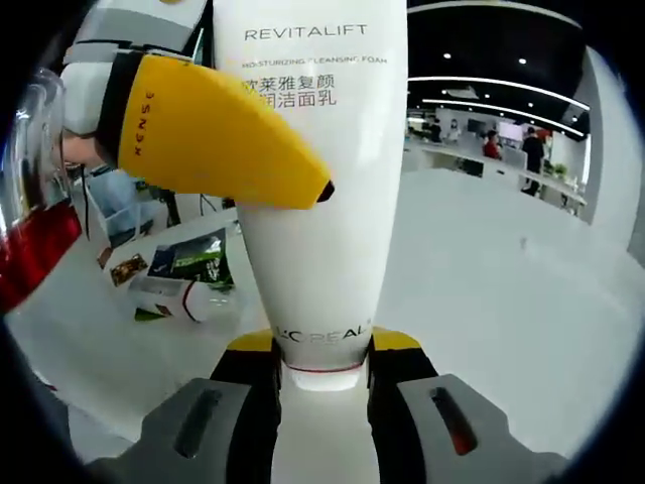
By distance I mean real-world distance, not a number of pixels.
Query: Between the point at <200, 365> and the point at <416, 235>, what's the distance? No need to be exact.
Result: 28 centimeters
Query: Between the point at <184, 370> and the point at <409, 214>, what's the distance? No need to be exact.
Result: 36 centimeters
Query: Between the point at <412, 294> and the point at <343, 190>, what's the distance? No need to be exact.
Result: 15 centimeters
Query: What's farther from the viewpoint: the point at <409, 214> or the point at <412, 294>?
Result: the point at <409, 214>
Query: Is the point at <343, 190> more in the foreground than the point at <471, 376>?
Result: yes
